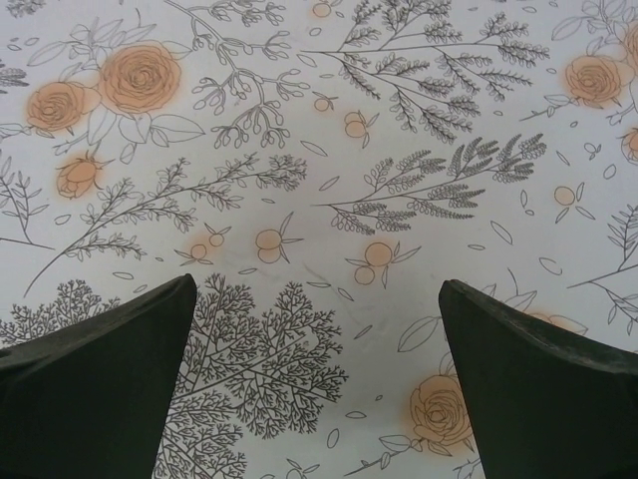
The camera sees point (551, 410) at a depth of 7.8 centimetres.
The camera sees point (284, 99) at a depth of 18.7 centimetres.
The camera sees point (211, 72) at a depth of 19.0 centimetres.
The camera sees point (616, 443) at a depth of 6.3 centimetres.
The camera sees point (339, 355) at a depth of 15.9 centimetres.
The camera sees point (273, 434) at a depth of 15.1 centimetres.
